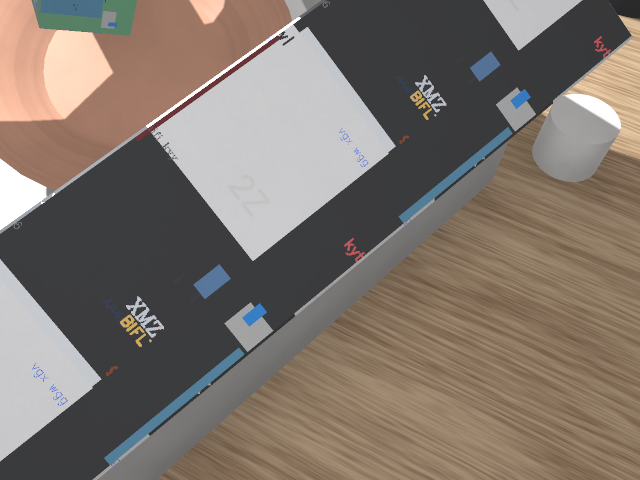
grip width for the cylinder at (575,137):
1.6 inches.
the cylinder at (575,137) camera distance:
14.7 inches.
